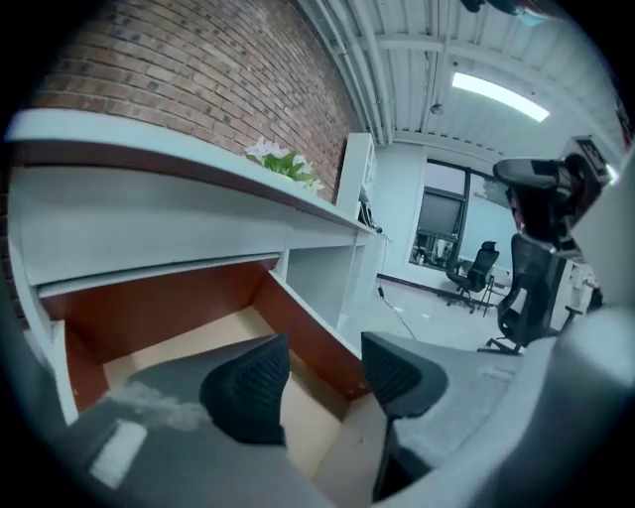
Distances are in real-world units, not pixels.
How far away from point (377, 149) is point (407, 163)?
615 millimetres

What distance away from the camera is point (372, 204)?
2536mm

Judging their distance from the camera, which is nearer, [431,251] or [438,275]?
[438,275]

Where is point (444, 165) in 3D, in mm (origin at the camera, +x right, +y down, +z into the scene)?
(2397, -1756, 2113)

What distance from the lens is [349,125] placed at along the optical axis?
1.522 meters

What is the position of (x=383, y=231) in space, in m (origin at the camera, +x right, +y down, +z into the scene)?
(1.118, -0.436, 2.512)

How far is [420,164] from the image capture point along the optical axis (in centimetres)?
214.2

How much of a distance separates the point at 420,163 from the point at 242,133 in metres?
2.896

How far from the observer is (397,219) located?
2.404 m

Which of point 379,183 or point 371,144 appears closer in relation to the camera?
point 371,144

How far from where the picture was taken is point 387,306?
4.898 feet

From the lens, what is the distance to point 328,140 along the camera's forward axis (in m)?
1.220

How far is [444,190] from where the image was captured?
2.192m

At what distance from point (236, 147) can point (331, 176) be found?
3.612ft

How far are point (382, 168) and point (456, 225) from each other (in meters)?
1.747

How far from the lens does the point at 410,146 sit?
7.064ft

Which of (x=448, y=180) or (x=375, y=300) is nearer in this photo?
(x=375, y=300)
